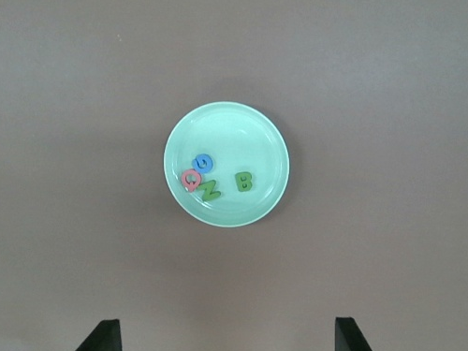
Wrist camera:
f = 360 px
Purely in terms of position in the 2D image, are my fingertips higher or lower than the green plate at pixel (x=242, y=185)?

lower

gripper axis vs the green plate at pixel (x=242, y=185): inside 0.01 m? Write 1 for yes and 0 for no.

0

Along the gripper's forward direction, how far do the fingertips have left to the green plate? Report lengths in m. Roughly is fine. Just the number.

0.43

